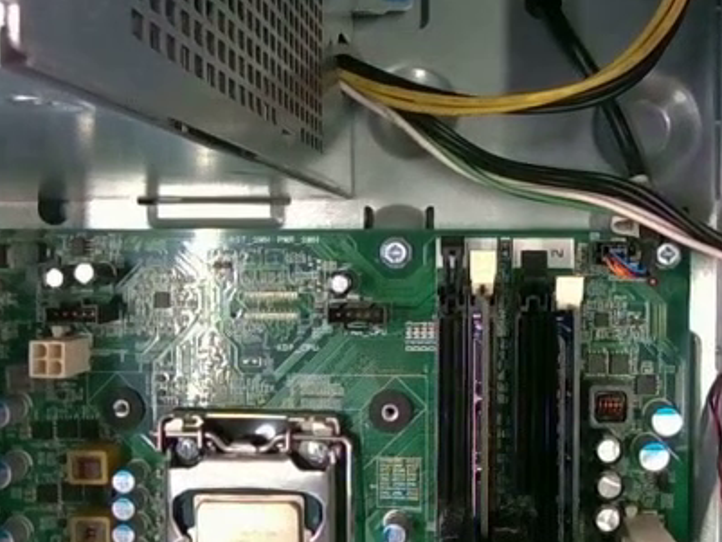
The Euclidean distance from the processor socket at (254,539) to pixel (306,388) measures 1.7 in.
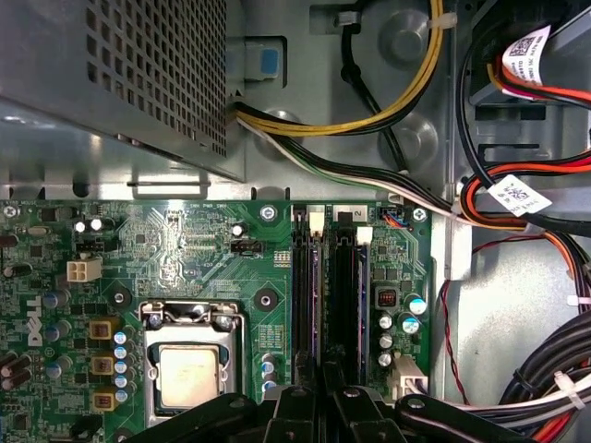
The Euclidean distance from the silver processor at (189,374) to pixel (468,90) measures 7.6 in.
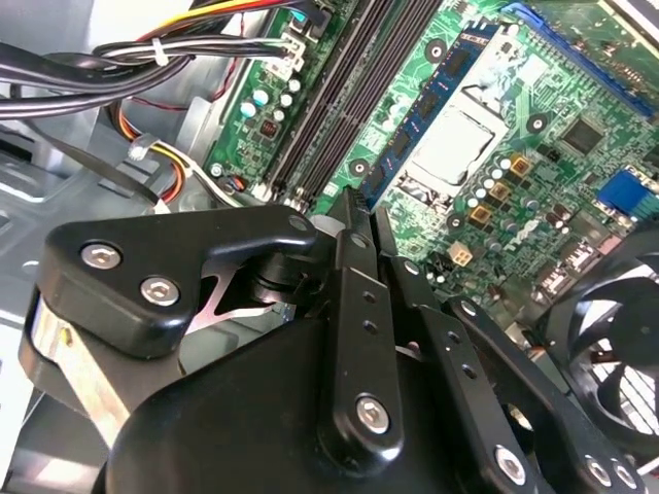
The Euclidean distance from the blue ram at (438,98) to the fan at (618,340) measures 6.0 in.
